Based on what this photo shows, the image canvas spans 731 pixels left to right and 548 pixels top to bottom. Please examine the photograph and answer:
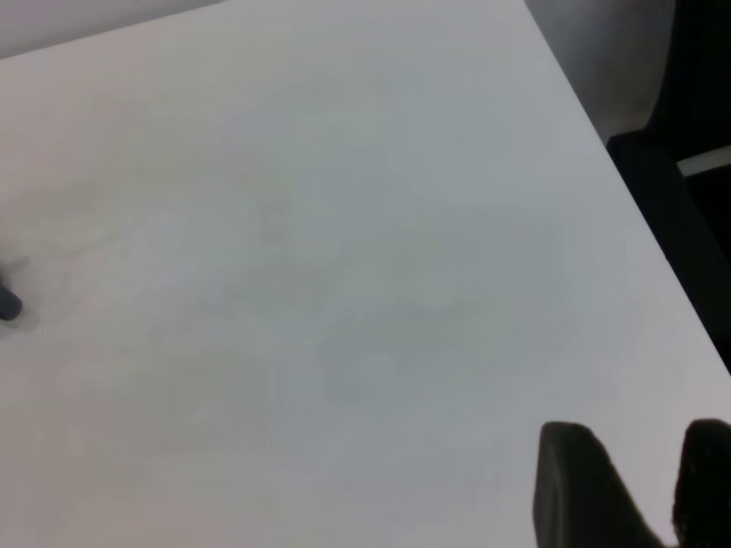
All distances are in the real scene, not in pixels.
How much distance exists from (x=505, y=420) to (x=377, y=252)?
0.16m

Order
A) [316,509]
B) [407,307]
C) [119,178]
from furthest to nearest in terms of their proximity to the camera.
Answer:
[119,178], [407,307], [316,509]

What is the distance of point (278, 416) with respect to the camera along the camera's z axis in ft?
1.62

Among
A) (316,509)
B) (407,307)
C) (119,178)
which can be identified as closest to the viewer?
(316,509)

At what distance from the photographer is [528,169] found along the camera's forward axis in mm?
579

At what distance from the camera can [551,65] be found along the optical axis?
2.073 feet

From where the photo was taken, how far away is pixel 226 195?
589mm

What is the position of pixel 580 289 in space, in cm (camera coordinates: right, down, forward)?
(16.6, 0.7, 52.3)

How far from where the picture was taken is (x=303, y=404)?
495 millimetres

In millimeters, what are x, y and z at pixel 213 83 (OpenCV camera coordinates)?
(-136, -183, 652)

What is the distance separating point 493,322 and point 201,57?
383mm

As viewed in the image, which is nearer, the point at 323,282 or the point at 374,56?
the point at 323,282

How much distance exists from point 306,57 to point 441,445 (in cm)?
38.8

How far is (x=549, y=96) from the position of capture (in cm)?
61.5

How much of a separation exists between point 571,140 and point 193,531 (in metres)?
0.42

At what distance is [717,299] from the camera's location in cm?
76.4

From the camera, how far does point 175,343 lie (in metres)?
0.53

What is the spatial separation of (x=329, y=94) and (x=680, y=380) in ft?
1.24

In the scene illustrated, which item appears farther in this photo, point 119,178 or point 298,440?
point 119,178

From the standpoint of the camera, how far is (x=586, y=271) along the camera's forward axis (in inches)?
20.85

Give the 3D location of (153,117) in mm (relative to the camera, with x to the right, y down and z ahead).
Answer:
(-187, -149, 637)

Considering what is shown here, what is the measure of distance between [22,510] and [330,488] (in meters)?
0.21

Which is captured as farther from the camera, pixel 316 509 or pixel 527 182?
pixel 527 182
